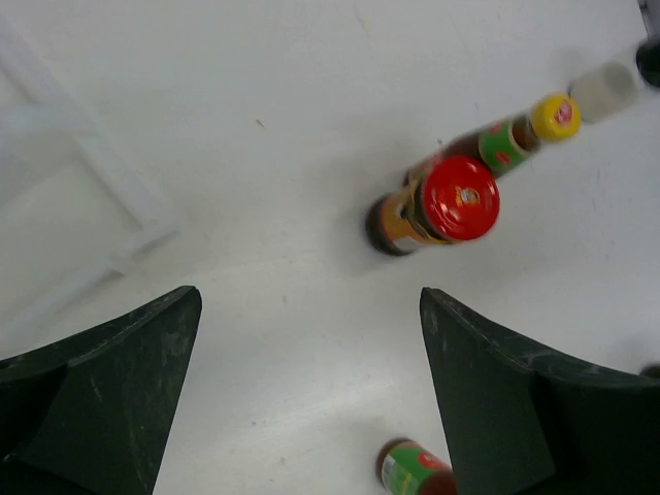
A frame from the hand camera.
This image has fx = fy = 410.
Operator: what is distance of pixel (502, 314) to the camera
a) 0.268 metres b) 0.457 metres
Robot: b)
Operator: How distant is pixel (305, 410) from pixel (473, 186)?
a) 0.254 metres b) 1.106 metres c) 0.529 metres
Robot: a)
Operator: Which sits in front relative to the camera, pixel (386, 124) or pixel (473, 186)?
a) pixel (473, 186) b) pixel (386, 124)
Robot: a)
